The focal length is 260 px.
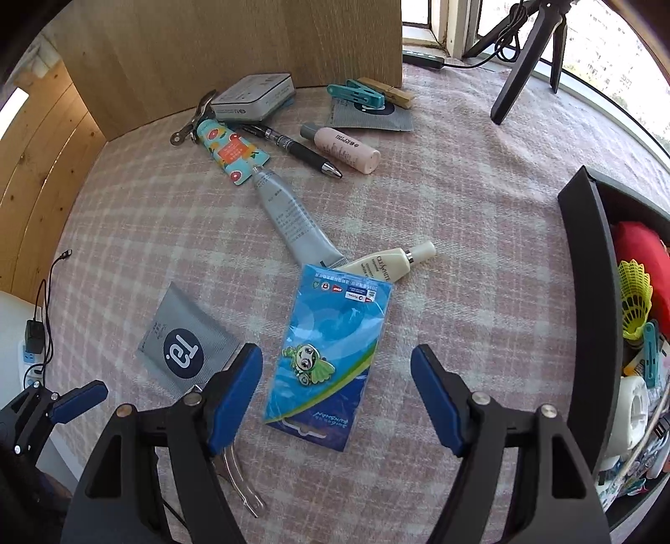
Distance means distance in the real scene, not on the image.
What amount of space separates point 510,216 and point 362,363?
0.149m

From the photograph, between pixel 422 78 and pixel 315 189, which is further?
pixel 422 78

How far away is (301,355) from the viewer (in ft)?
0.480

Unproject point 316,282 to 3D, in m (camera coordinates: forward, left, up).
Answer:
(0.156, 0.011, -0.003)

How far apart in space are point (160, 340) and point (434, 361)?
186 millimetres

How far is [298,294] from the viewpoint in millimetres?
157

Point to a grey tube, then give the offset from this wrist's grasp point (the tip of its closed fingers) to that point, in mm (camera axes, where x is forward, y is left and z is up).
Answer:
[289, 214], offset (41, 33, 80)

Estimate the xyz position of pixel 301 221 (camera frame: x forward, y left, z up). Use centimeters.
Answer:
(16.7, 2.3, 3.8)

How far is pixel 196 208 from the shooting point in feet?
0.655

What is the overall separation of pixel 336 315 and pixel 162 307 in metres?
0.135

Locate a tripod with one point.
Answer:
(519,75)

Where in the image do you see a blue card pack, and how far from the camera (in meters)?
(331, 356), 0.144 meters

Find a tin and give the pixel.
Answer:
(256, 96)

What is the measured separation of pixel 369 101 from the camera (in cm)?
18.8

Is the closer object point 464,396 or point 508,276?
point 464,396

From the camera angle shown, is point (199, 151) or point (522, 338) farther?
point (199, 151)

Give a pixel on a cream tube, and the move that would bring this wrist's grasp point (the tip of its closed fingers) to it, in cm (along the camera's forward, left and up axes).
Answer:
[385, 264], offset (2.1, -2.8, 4.5)

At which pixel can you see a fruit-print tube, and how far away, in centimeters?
(230, 151), 20.1 centimeters

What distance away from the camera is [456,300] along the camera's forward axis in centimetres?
14.8

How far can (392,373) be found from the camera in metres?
0.143

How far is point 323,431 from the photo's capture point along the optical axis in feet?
0.438

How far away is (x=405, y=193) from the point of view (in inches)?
6.76

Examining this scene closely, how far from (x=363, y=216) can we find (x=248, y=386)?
0.128m
